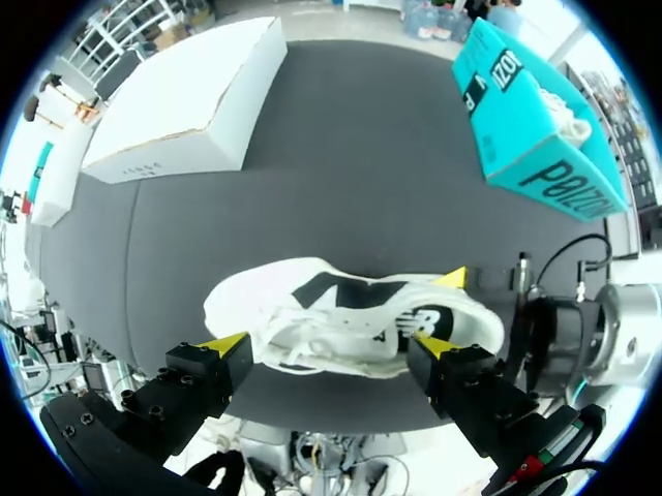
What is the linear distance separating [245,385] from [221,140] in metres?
0.314

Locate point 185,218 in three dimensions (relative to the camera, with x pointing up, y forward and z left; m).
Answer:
(0.051, 0.260, 0.212)

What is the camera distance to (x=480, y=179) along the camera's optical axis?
258mm

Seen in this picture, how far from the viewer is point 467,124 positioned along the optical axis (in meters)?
0.265

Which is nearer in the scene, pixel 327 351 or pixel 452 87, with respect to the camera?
pixel 327 351

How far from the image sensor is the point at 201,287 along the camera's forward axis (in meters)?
0.253

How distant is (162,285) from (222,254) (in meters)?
0.125

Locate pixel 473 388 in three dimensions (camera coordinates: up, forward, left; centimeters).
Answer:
(-4.8, 5.5, -5.0)

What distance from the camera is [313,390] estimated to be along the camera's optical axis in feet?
0.796

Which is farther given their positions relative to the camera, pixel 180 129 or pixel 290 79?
pixel 290 79

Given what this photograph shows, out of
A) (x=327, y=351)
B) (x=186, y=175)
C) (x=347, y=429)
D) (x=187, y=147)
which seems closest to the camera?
(x=327, y=351)

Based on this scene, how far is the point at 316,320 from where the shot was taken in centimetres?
15.4

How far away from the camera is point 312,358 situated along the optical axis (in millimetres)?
159

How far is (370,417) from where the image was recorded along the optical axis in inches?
9.38

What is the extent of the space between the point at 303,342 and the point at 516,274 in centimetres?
20.0

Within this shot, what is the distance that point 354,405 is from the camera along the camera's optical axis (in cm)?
24.0

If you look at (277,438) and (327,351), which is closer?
(327,351)

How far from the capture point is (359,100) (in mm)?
269

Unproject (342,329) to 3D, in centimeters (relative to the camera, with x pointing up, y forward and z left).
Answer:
(-5.3, 14.8, -0.7)

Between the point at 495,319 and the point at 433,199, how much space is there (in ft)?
0.564

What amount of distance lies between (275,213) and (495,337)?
26.7cm

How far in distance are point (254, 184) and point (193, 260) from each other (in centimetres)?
13.4

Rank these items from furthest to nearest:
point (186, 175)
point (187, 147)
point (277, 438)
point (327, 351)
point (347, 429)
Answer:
point (277, 438) > point (186, 175) > point (347, 429) > point (187, 147) > point (327, 351)
